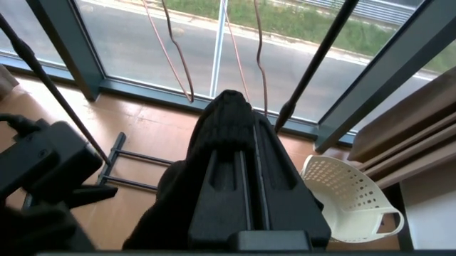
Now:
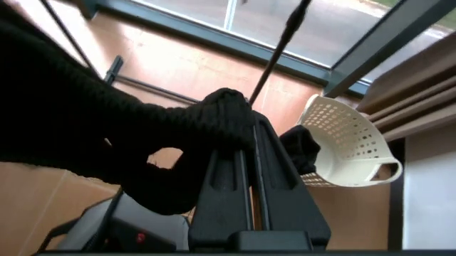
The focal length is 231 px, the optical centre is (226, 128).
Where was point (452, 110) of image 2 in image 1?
[434, 157]
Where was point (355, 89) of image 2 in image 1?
[345, 140]
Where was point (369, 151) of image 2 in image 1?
[369, 201]
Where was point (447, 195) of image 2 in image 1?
[454, 239]
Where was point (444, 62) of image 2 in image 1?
[415, 116]
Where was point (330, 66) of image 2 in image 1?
[316, 121]
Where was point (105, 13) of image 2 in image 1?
[107, 94]
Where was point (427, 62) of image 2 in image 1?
[401, 115]
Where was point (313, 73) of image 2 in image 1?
[302, 129]
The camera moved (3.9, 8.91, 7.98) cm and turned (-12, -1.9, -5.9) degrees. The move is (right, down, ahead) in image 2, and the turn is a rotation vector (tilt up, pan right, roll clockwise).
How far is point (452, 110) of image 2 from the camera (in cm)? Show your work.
Match in image 1: (434, 157)
Lens distortion: too large to triangulate
Depth ≈ 93.2 cm
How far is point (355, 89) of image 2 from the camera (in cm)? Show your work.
Match in image 1: (345, 140)
Lens distortion: small
Corrected for the turn = (345, 140) rotated by (12, 1.9, 5.9) degrees = (356, 104)
Parallax in y = 104 - 89 = 15 px
Pixels from centre = 104 - 128 = -24 px
Depth = (focal length * move down - pixels from centre * move ahead) / parallax = (231 * 8.91 - (-24) * 7.98) / 15 = (2058.21 - (-191.52)) / 15 = 2249.73 / 15 = 150.0 cm
